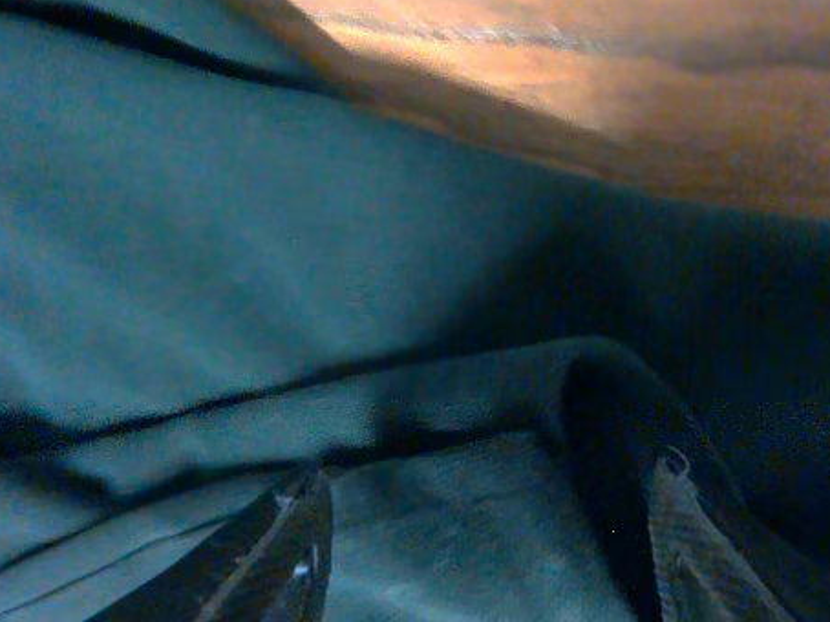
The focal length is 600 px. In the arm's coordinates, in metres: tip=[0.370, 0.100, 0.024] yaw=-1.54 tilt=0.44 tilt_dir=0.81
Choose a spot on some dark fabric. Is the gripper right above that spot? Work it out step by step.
Dark fabric: at (242, 282)
Spot straight below the gripper: (527, 447)
Gap right in the picture: about -0.072 m
Gap up in the picture: about 0.030 m
Picture right, in the arm's axes = (cos(yaw), sin(yaw)) = (cos(-1.54), sin(-1.54)) = (0.031, -1.000)
Picture up, in the arm's axes = (-sin(yaw), cos(yaw)) = (1.000, 0.031)
Move = gap right * picture right + gap up * picture up = -0.072 * (0.031, -1.000) + 0.030 * (1.000, 0.031) = (0.028, 0.073) m
Goal = tip + move = (0.370, 0.100) + (0.028, 0.073) = (0.398, 0.173) m
Length of the move = sqrt(0.028^2 + 0.073^2) = 0.078 m
Lined up (within 0.02 m)? 0.078 >= 0.02, so no
